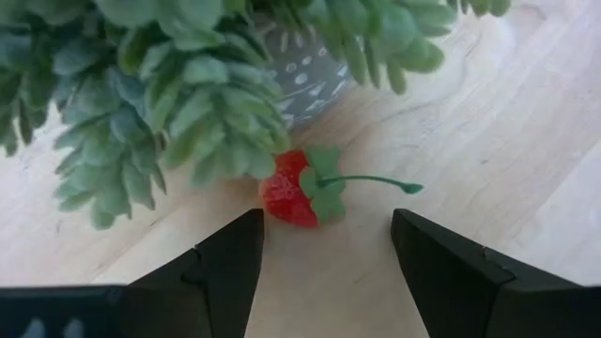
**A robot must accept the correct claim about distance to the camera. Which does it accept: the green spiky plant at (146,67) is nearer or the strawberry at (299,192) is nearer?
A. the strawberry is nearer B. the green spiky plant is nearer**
B

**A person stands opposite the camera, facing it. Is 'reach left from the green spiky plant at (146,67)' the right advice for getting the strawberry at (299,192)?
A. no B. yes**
B

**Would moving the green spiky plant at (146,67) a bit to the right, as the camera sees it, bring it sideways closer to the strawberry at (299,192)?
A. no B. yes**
B

